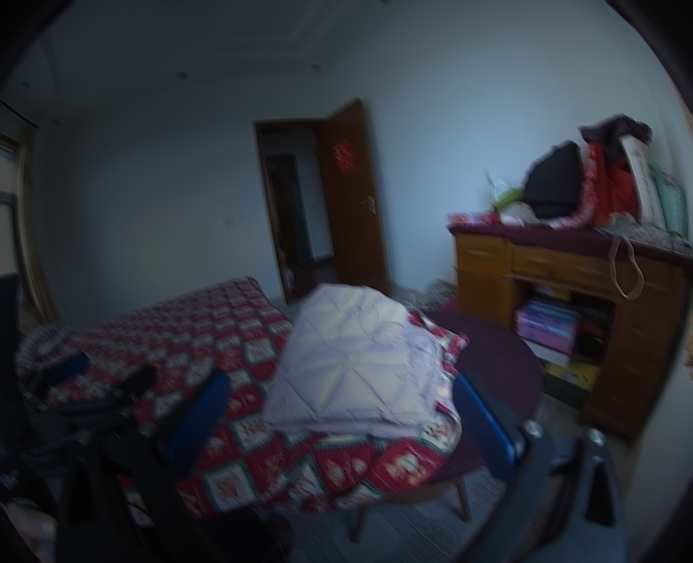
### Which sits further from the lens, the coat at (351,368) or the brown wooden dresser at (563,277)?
the brown wooden dresser

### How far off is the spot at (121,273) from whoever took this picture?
around 1.92 metres

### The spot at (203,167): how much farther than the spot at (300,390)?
around 1.85 metres

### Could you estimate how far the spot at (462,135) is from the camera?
around 1.42 metres

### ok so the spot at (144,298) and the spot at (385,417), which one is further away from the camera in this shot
the spot at (144,298)

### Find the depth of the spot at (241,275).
around 2.57 metres

